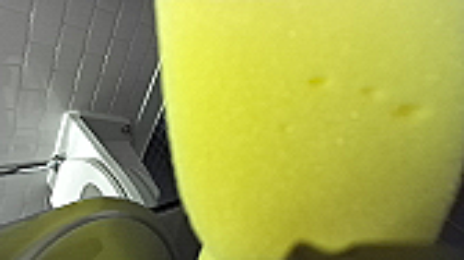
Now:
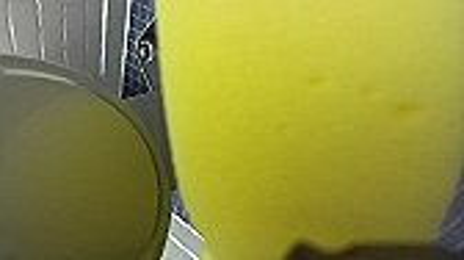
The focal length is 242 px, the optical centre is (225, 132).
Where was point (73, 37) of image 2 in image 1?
[124, 87]
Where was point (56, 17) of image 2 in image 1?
[116, 71]
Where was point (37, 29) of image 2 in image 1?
[98, 77]
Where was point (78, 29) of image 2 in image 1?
[130, 81]
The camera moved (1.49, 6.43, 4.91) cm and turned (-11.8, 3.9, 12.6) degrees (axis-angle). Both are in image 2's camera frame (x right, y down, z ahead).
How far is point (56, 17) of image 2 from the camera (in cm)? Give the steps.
Same point in image 1: (116, 71)
Lens distortion: small
With the camera's turn undone = (116, 71) rotated by (11.8, -3.9, -12.6) degrees = (69, 42)
Disparity in y = 42 - 17 = 25 px
Pixels from centre = 42 - 132 = -90 px
Depth = (focal length · move down - pixels from centre · move ahead) / disparity = (242 · 6.43 - (-90) · 4.91) / 25 = (1556.06 - (-441.9)) / 25 = 1997.96 / 25 = 79.9 cm
